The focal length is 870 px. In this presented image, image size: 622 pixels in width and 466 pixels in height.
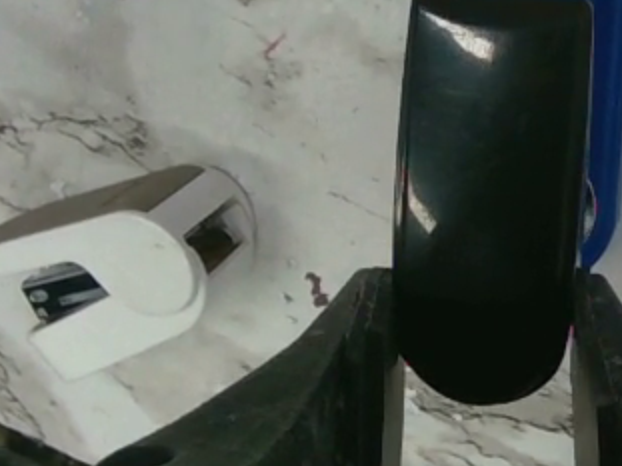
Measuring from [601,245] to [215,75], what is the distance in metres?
0.099

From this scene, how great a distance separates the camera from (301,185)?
206 millimetres

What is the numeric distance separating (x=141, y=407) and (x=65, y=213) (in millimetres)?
71

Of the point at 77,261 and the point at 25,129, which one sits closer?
the point at 77,261

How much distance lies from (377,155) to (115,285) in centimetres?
6.4

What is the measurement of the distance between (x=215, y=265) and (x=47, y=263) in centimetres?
3.7

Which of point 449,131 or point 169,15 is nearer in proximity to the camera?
point 449,131

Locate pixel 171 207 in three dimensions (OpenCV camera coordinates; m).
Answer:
(-0.029, -0.006, 0.198)

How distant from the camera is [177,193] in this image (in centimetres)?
20.3

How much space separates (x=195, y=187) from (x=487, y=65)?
0.104 metres

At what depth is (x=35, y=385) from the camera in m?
0.278

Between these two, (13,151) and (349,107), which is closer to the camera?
(349,107)

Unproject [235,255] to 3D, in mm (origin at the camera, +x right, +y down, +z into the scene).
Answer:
(-16, 5, 211)

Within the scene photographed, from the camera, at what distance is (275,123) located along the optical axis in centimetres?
20.2

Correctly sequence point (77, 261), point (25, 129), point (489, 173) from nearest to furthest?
point (489, 173), point (77, 261), point (25, 129)

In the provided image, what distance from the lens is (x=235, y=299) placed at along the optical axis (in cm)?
23.1

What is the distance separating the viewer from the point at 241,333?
0.235 metres

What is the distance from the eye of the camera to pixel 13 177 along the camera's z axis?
0.802 feet

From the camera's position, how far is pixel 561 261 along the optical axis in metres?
0.120

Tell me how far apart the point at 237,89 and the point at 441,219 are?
0.299ft

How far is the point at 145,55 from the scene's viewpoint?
0.686ft

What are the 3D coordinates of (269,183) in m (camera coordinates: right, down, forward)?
(-0.009, -0.012, 0.210)

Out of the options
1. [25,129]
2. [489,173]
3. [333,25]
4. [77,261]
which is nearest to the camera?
[489,173]
